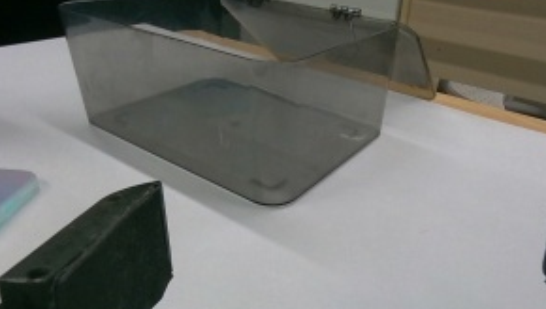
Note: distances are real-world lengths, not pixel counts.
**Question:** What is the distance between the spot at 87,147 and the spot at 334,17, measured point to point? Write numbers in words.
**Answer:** Twenty-four centimetres

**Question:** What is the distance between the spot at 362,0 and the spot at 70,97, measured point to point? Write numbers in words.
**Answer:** One hundred twenty-seven centimetres

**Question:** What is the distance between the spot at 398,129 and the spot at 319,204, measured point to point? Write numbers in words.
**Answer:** Fifteen centimetres

